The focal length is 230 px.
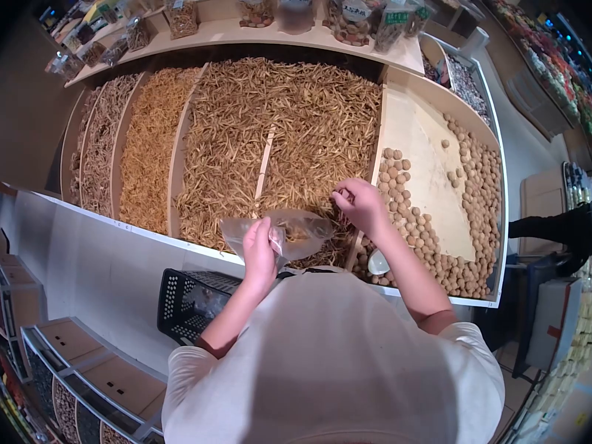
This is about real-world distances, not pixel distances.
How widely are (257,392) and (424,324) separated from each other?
0.38m

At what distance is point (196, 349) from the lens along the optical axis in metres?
0.34

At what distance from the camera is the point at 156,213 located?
2.333 feet

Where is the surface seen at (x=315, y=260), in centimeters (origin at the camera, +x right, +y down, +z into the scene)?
(5.9, 11.8, 68.7)

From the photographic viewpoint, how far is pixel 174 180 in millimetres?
638

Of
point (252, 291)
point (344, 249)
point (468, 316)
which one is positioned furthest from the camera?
point (468, 316)

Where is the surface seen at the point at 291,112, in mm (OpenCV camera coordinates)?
(-12, -299, 569)

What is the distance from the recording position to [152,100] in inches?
23.65

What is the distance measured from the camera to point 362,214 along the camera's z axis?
42.6 cm

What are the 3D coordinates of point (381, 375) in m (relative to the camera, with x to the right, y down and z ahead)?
(0.094, 0.168, 0.194)

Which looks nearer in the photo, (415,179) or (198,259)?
(415,179)

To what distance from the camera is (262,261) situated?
0.40 meters

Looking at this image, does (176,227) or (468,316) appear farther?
(468,316)

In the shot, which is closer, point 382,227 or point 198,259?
point 382,227

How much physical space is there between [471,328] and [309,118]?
60.8cm

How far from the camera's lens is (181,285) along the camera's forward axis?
1178mm

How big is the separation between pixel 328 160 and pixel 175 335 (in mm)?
1129

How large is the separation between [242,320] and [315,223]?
0.29 metres

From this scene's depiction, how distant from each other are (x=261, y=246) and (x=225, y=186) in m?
0.30

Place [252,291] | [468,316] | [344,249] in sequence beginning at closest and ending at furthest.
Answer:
[252,291], [344,249], [468,316]

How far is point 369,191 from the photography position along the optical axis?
42.0 centimetres

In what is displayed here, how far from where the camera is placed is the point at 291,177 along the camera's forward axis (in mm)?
598

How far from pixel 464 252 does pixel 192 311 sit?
58.95 inches
